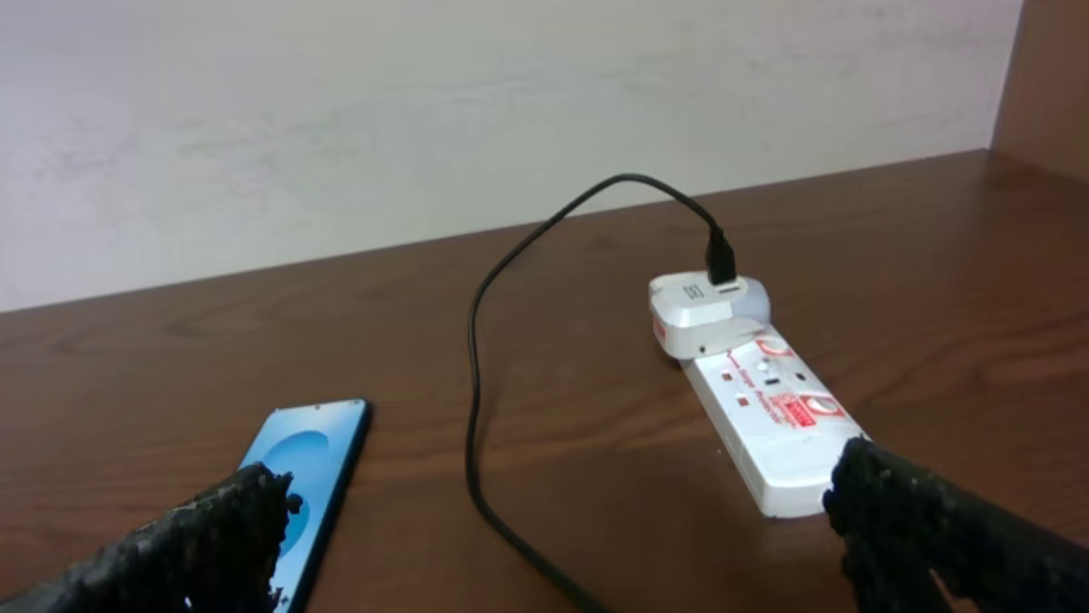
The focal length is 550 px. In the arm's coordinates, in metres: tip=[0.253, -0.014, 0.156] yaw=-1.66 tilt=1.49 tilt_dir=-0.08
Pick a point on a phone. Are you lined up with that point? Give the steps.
Phone: pixel (300, 477)
Where the gripper would land if lowered straight down: below the picture
Gap right in the picture ≈ -0.161 m
Gap up in the picture ≈ 0.160 m
Picture right, in the arm's axes = (cos(yaw), sin(yaw)) = (cos(-1.66), sin(-1.66)) = (-0.089, -0.996)
Picture up, in the arm's axes = (-sin(yaw), cos(yaw)) = (0.996, -0.089)
Move = gap right × picture right + gap up × picture up = -0.161 × (-0.089, -0.996) + 0.160 × (0.996, -0.089) = (0.174, 0.146) m
Target = tip + move = (0.253, -0.014) + (0.174, 0.146) = (0.427, 0.132) m
Distance to move = √(0.174² + 0.146²) = 0.227 m
Lined up (within 0.02 m)? 0.227 ≥ 0.02, so no
